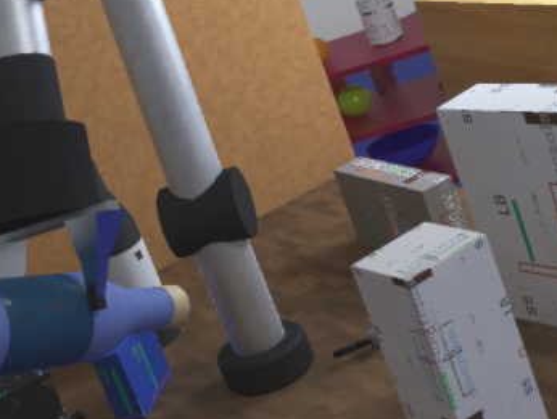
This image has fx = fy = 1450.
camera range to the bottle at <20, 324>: 0.86 meters
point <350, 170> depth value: 1.57 meters
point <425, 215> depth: 1.45 meters
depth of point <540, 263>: 1.25 meters
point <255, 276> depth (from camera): 1.34 meters
